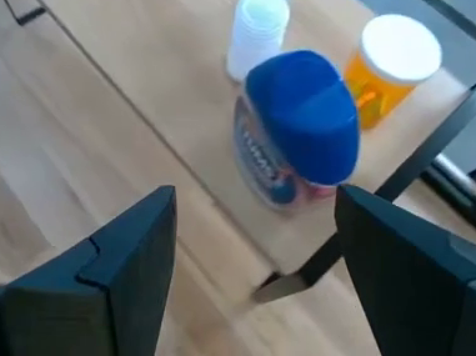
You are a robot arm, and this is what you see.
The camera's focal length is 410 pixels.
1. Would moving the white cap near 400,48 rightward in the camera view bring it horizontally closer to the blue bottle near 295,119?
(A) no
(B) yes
(A) no
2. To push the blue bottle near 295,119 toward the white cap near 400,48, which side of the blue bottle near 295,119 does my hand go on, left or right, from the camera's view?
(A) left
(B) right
(A) left
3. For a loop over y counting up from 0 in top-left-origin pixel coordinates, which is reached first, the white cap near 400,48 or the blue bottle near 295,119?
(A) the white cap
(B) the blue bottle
(A) the white cap
